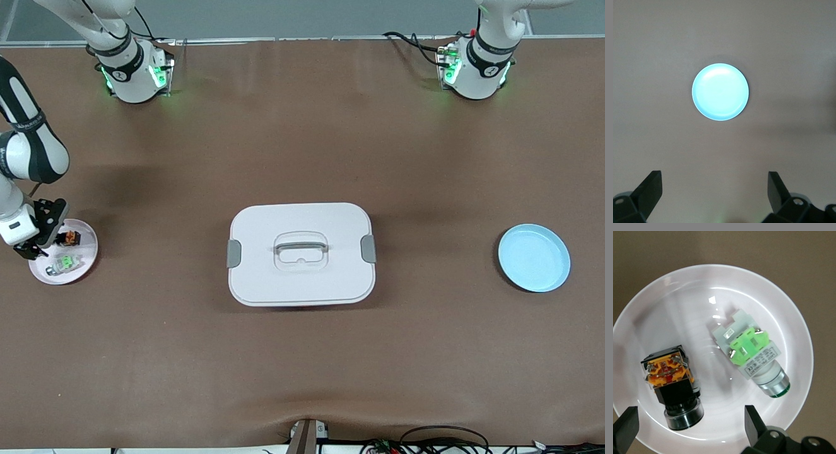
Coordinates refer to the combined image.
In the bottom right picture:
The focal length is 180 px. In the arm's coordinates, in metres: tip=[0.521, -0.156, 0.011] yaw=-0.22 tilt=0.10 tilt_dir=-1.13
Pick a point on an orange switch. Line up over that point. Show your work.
Orange switch: at (669, 386)
Where the gripper would land: (691, 408)
Offset right in the image: about -0.017 m
Offset up in the image: about 0.026 m
Image right, in the arm's axes = (cos(yaw), sin(yaw)) = (cos(-0.22), sin(-0.22)) = (0.976, -0.218)
Image up, in the arm's axes = (-sin(yaw), cos(yaw)) = (0.218, 0.976)
Move = offset right * image right + offset up * image up = -0.017 * (0.976, -0.218) + 0.026 * (0.218, 0.976) = (-0.011, 0.029) m
Target = tip + move = (0.521, -0.156) + (-0.011, 0.029) = (0.510, -0.127) m
Length of the move = sqrt((-0.011)^2 + 0.029^2) = 0.031 m
Lined up already (within 0.02 m)? 0.031 >= 0.02, so no
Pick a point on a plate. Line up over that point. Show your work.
Plate: at (669, 305)
Where the gripper would land: (691, 408)
Offset right in the image: about -0.017 m
Offset up in the image: about 0.093 m
Image right, in the arm's axes = (cos(yaw), sin(yaw)) = (cos(-0.22), sin(-0.22)) = (0.976, -0.218)
Image up, in the arm's axes = (-sin(yaw), cos(yaw)) = (0.218, 0.976)
Move = offset right * image right + offset up * image up = -0.017 * (0.976, -0.218) + 0.093 * (0.218, 0.976) = (0.004, 0.094) m
Target = tip + move = (0.521, -0.156) + (0.004, 0.094) = (0.525, -0.062) m
Length of the move = sqrt(0.004^2 + 0.094^2) = 0.094 m
Lined up already (within 0.02 m)? 0.094 >= 0.02, so no
